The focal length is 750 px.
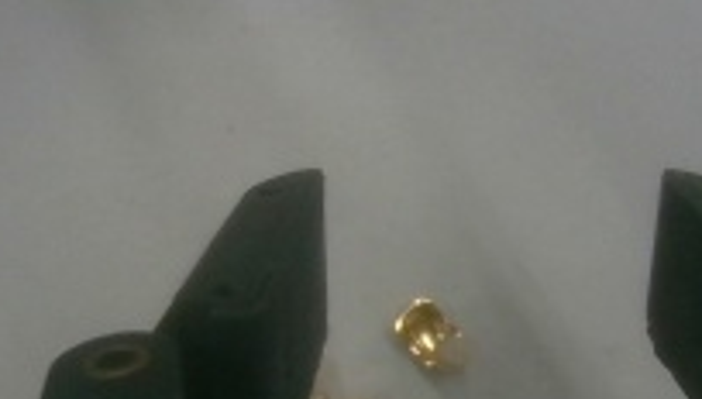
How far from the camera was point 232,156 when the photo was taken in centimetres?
16.4

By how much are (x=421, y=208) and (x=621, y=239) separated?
4.1cm

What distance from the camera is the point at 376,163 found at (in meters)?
0.160

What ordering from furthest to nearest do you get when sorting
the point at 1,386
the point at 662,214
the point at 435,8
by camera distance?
the point at 435,8 > the point at 1,386 > the point at 662,214

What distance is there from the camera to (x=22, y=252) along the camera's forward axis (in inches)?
6.28

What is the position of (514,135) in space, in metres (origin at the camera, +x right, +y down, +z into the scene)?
(0.036, -0.014, 0.160)

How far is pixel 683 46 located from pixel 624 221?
0.154 ft

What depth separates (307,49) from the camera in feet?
0.567

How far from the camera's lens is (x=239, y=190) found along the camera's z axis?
0.527 feet

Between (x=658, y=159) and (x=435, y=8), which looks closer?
(x=658, y=159)

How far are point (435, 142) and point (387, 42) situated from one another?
2.8cm

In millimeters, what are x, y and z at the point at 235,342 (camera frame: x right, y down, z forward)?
(-11, 13, 72)

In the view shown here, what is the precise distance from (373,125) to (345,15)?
0.030 metres

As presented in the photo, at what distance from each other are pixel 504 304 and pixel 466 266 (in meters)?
0.011

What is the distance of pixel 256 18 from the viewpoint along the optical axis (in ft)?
0.583

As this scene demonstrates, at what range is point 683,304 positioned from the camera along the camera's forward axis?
89 mm

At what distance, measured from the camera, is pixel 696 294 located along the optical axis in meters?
0.086

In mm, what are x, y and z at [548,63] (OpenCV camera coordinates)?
(45, -31, 166)

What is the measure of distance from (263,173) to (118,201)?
0.031 meters

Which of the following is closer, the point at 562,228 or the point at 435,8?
the point at 562,228

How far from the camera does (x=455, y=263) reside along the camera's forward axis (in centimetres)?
15.0

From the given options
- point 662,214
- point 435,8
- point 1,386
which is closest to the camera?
point 662,214

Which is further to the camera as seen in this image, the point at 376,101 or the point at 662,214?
the point at 376,101
